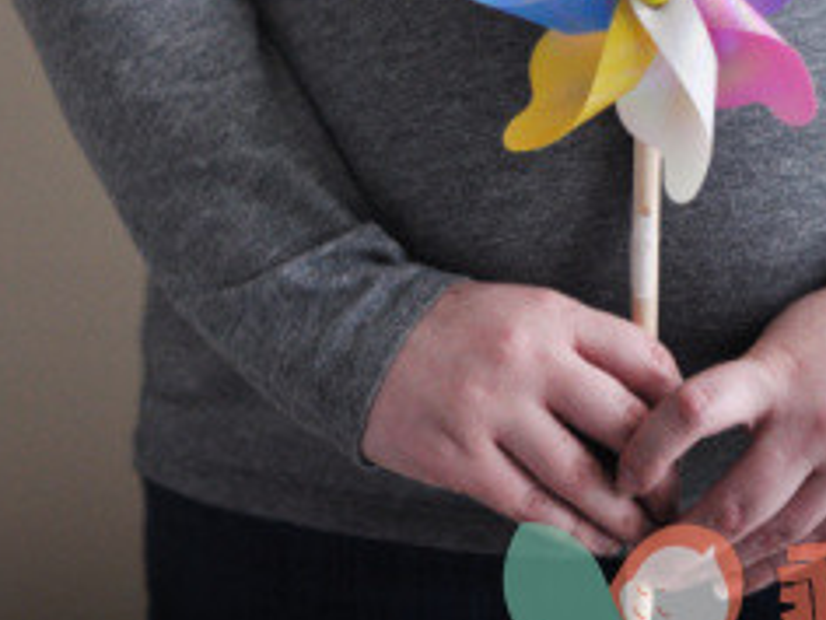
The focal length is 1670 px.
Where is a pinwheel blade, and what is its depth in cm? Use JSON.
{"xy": [673, 92], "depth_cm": 66.6}
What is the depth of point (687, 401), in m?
0.64
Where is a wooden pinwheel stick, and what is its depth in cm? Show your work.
Pixel: (645, 239)
Edge pixels: (642, 141), (649, 334)
Size in pixels = √((649 − 642)² + (334 − 141)²) = 193 px
Actual size ≈ 7.8 cm
Distance = focal length × actual size ÷ size in pixels = 1670 × 7.8 ÷ 193 = 67.5 cm
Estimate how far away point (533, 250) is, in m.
0.72
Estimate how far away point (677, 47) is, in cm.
65.4
